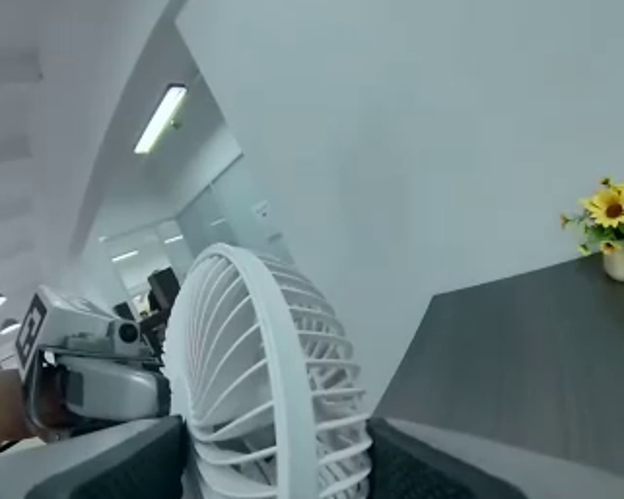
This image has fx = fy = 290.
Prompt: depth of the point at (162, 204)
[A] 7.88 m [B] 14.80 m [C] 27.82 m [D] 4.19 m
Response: [D]

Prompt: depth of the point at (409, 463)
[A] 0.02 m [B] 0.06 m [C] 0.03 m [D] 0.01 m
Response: [B]

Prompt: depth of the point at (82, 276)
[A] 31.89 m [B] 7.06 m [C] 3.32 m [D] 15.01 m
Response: [C]

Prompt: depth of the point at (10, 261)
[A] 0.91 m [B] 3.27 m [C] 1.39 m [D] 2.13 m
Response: [B]

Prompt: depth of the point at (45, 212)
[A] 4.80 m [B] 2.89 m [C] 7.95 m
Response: [B]

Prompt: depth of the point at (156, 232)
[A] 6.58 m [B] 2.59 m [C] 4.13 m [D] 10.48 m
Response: [C]

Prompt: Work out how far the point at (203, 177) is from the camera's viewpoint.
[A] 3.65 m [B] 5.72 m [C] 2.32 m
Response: [A]

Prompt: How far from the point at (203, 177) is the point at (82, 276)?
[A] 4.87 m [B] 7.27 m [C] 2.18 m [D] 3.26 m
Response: [C]

